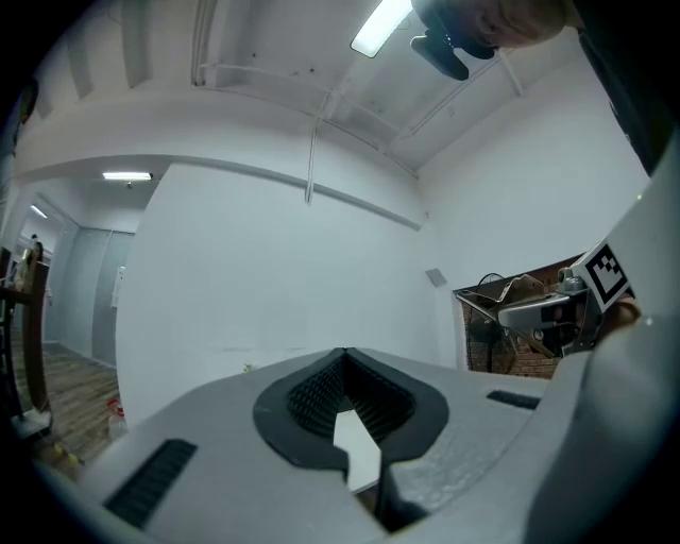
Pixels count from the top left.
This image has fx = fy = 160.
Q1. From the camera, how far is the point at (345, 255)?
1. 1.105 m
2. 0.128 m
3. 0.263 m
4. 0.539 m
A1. 1

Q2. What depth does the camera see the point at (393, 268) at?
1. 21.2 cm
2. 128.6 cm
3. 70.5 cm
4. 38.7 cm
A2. 2

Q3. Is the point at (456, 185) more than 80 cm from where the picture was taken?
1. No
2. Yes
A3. 2

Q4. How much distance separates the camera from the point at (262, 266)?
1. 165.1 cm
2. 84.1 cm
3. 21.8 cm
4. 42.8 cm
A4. 2

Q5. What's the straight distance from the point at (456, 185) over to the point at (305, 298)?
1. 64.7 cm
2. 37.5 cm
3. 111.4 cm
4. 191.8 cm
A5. 4

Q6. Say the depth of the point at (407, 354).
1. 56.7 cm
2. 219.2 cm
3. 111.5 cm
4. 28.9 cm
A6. 3

